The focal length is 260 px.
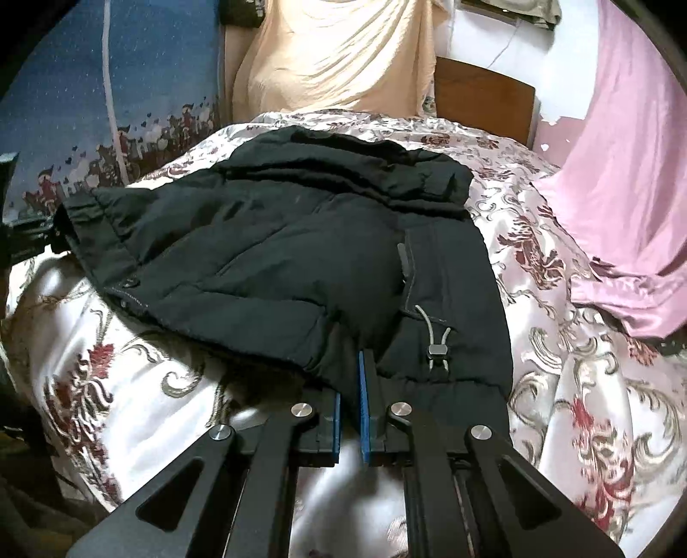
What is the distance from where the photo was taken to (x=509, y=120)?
122.8 centimetres

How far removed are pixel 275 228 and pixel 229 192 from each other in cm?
9.5

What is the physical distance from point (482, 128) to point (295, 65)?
4.061 ft

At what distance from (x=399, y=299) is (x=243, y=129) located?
0.802 m

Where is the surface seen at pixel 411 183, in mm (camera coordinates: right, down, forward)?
(90, -144, 326)

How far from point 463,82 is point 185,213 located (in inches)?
72.63

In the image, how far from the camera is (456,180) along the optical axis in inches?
13.48

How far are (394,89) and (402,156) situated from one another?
128.0 centimetres

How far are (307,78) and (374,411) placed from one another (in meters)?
1.597

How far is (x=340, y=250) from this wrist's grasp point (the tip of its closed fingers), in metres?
0.089

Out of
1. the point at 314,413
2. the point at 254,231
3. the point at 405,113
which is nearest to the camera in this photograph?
the point at 314,413

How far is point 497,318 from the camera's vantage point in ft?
0.578

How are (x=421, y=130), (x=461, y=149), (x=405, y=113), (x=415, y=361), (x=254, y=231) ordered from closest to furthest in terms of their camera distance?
(x=415, y=361) → (x=254, y=231) → (x=461, y=149) → (x=421, y=130) → (x=405, y=113)

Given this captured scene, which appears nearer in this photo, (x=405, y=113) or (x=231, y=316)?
(x=231, y=316)

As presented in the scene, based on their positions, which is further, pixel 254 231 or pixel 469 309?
pixel 254 231

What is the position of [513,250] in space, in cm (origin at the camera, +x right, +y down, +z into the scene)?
(21.9, -5.2, 29.1)

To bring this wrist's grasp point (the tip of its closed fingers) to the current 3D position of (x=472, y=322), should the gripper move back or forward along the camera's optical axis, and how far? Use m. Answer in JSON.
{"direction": "forward", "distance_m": 0.041}

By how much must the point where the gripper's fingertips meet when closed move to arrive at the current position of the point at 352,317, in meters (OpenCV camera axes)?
(0.003, -0.021, 0.022)

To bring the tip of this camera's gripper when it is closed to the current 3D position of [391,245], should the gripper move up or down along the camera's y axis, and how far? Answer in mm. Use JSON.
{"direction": "up", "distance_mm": 74}

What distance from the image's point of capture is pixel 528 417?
132mm

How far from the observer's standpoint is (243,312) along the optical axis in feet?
0.436

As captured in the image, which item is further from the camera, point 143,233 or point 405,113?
point 405,113

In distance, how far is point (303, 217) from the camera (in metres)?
0.240

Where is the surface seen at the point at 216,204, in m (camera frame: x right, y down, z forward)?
(-0.132, -0.089, 0.240)

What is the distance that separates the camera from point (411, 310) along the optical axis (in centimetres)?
17.4

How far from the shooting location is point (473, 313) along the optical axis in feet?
0.581

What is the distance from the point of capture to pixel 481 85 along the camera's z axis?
1.149 m
